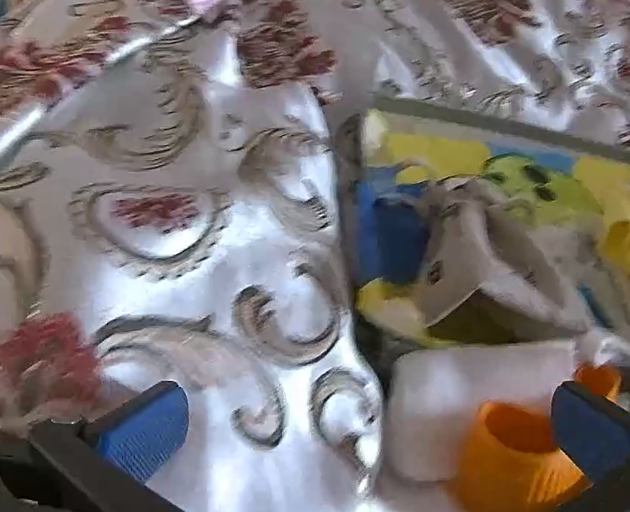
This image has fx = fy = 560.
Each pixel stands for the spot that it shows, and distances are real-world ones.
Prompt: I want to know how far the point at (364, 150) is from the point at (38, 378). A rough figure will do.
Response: approx. 12 in

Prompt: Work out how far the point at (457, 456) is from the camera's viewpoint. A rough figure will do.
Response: approx. 9 in

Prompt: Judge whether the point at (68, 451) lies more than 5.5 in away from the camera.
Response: no

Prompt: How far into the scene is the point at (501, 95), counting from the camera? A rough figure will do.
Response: approx. 19 in

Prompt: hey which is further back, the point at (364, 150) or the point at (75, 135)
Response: the point at (364, 150)

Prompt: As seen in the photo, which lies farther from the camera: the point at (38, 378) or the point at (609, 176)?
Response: the point at (609, 176)

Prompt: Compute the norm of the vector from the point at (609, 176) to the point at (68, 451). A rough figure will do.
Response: approx. 20 in

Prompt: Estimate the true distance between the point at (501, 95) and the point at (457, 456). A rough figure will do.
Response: approx. 15 in

